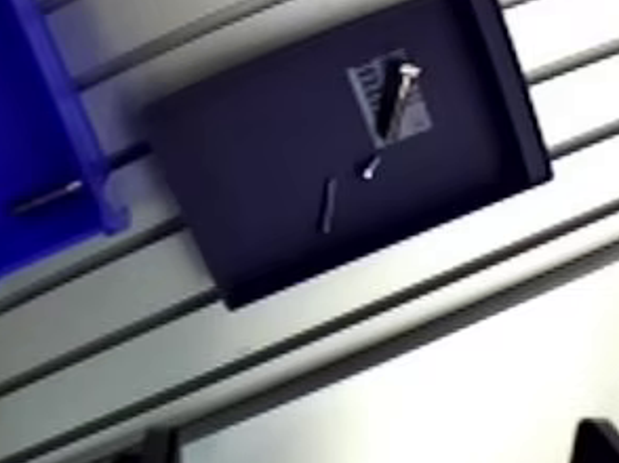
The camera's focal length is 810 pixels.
Query: Do you know how wide the dark tray at x=264, y=129 is in m?
Result: Roughly 0.129 m.
Query: Tell me how far into the scene the dark tray at x=264, y=129 sits, measured from the camera. (Unit: m)
Result: About 0.449 m from the camera.
